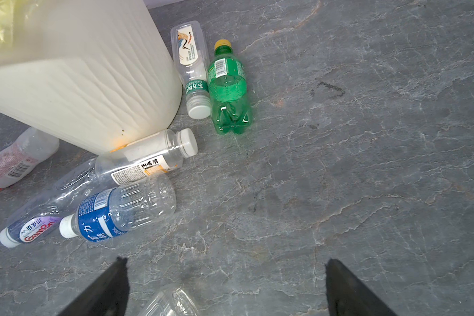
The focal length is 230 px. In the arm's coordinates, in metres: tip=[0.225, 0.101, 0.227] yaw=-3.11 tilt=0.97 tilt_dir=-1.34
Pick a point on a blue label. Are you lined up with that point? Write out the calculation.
Blue label: at (98, 228)
Where the gripper would land if lowered vertically: (271, 269)
Error right in the picture: about -0.216 m
Error up in the picture: about 0.046 m
Picture right, in the arm's axes = (cos(yaw), sin(yaw)) = (cos(-3.11), sin(-3.11)) = (-1.000, -0.032)
Picture up, in the arm's axes = (-sin(yaw), cos(yaw)) = (0.032, -1.000)
Move = error right * picture right + error up * picture up = -0.216 * (-1.000, -0.032) + 0.046 * (0.032, -1.000) = (0.217, -0.039) m
New position = tip + move = (0.225, 0.101) + (0.217, -0.039) = (0.442, 0.062) m
Length of the move = sqrt(0.217^2 + (-0.039)^2) = 0.220 m
Lined up (within 0.02 m)? 0.220 >= 0.02, so no
